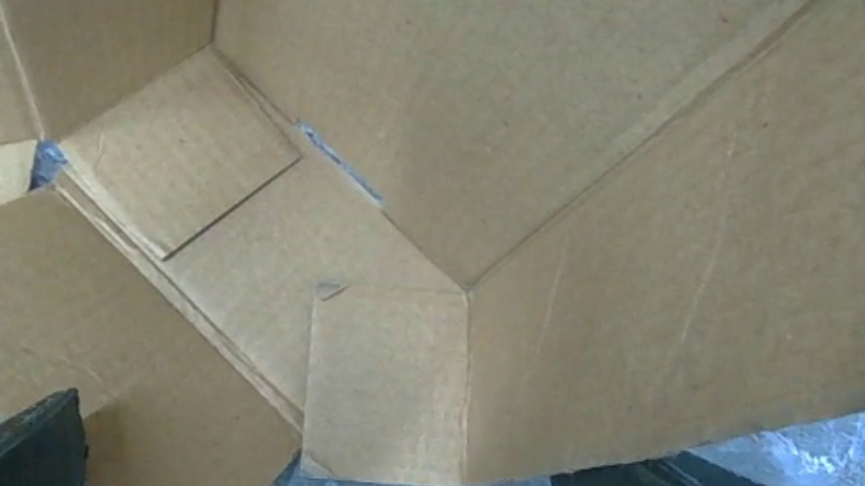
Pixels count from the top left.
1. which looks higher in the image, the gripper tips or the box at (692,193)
The box at (692,193).
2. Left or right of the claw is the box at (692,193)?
Right.
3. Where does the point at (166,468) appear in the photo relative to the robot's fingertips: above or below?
Below.
